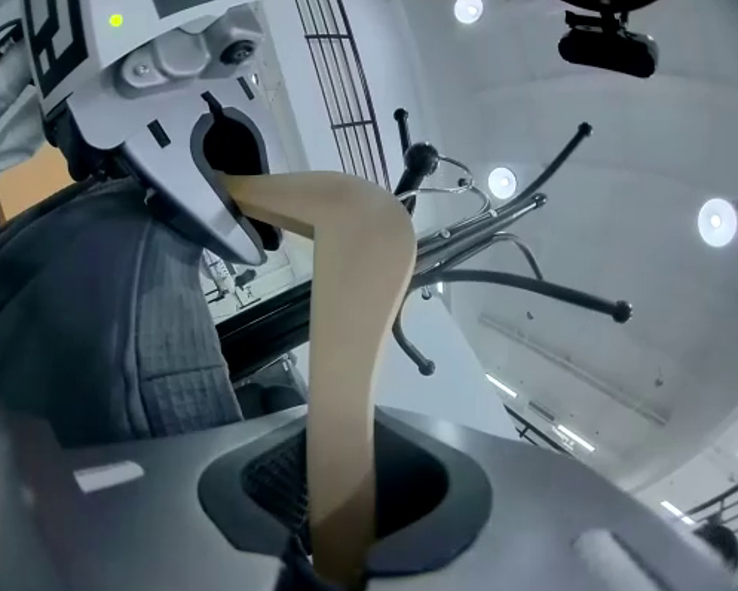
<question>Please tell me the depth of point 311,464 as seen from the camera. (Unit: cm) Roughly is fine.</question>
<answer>7 cm or so.</answer>
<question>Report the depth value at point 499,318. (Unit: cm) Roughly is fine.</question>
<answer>It's 560 cm away.</answer>
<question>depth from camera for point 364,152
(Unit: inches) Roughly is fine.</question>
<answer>The depth is 135 in.</answer>
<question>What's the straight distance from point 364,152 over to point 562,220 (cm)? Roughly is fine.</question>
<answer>I get 382 cm.</answer>
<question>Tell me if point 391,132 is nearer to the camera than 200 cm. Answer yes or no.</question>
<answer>No.</answer>
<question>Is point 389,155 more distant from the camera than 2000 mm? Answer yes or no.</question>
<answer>Yes.</answer>
